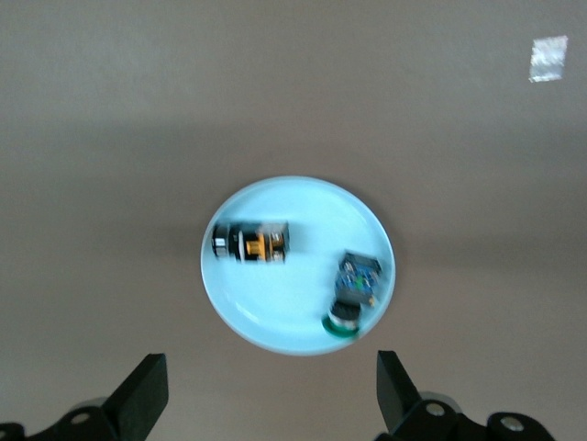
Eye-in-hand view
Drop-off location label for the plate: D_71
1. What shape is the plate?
Round
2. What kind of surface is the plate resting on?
A plain grey-brown surface
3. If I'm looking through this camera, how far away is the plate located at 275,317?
About 37.0 centimeters.
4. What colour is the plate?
Light blue
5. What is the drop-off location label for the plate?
The drop-off location label for the plate is D_71.
